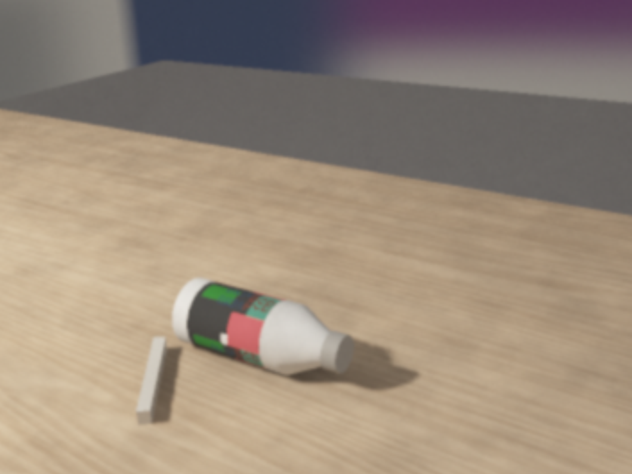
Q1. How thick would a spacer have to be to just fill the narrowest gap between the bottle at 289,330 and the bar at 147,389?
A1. 1.1 cm

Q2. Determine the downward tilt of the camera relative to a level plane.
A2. 23 deg

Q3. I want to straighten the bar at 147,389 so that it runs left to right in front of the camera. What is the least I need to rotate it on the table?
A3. 86 deg

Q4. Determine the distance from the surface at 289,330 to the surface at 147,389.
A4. 11.6 cm

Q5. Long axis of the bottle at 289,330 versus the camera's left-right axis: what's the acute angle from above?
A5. 31 deg

